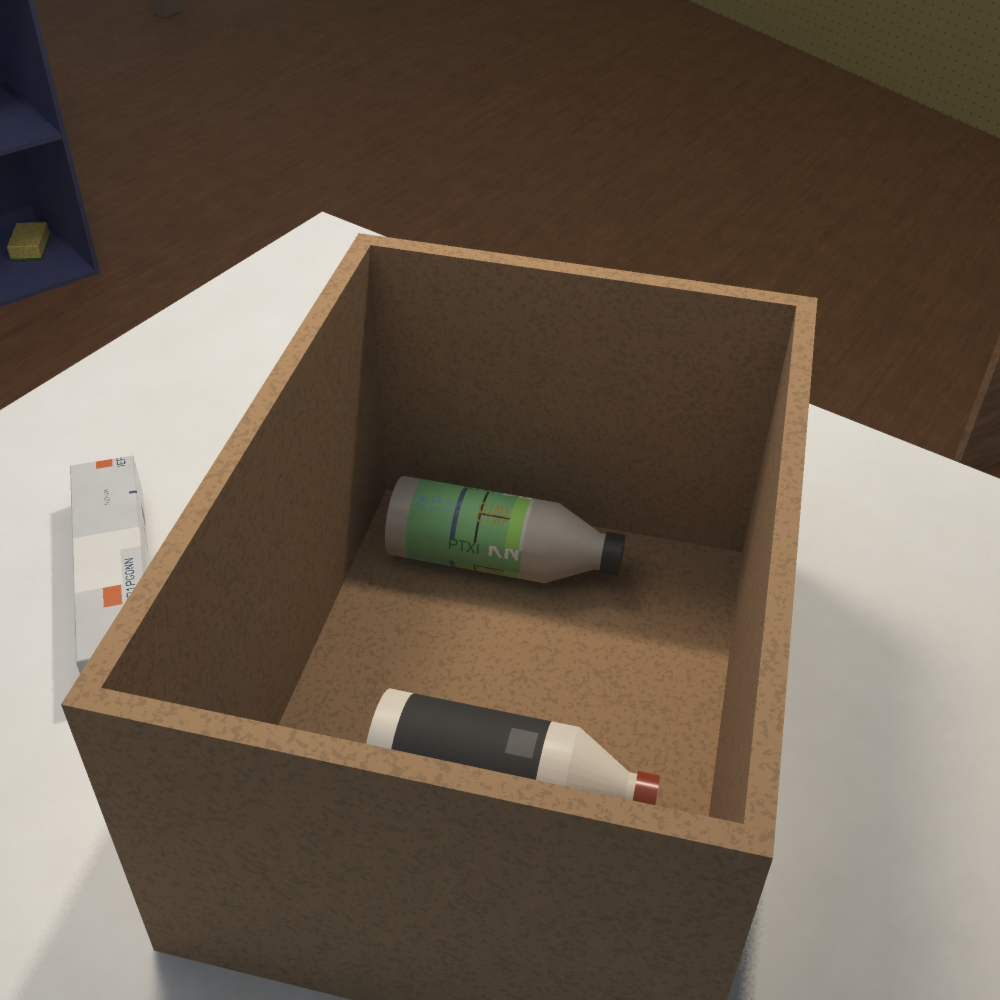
Could you estimate how far the surface at (541, 686) is from the camera? Give it in cm. Digits only. Answer: 79.4
camera to the bottle located at (495, 533) distance pls
Give it in cm. Digits only. Answer: 82.8
How far do you reckon the box located at (105, 546) is from the surface at (739, 781)? Give it in cm. Digits only. Answer: 49.3
